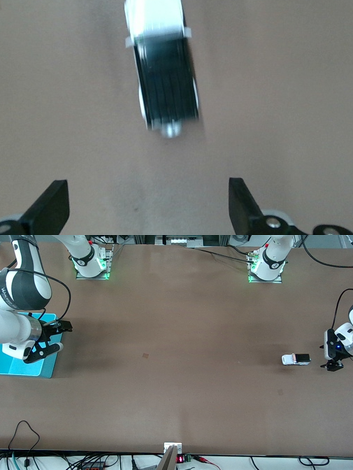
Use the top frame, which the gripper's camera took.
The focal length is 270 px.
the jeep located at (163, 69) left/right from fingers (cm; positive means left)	-0.7
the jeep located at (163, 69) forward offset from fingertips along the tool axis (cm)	6.9
